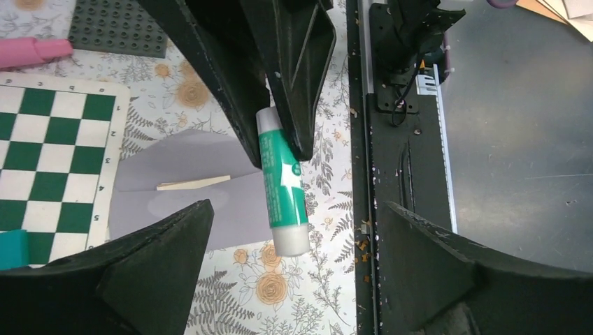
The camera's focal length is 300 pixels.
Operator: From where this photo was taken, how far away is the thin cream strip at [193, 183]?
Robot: It's about 40.0 centimetres away.
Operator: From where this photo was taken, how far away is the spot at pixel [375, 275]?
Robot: It's about 41.6 centimetres away.
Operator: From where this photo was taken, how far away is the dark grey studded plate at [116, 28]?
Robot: It's about 42.6 centimetres away.
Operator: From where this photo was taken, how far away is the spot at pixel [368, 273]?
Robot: It's about 41.8 centimetres away.
